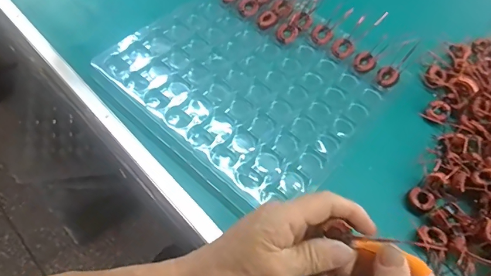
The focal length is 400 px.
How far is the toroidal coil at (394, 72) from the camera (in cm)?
50.8
